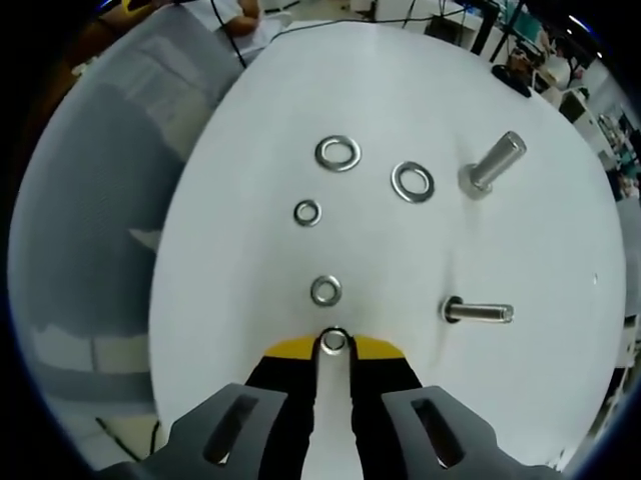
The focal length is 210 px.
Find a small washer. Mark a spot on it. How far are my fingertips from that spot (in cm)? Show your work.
Where the fingertips would meet: pixel (333, 341), depth ≈ 12.5 cm
Small washer: pixel (346, 165), depth ≈ 15.1 cm
Forward = object depth - fingertip depth = 15.1 - 12.5 = 2.6 cm
Right of the fingertips ≈ 1.0 cm
Down from the fingertips ≈ -12.1 cm
Total distance = √(forward² + right² + down²) = √(2.6² + 1.0² + (-12.1)²) = 12.4 cm
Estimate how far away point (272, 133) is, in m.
0.162
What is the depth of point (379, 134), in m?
0.159
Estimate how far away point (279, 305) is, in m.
0.129
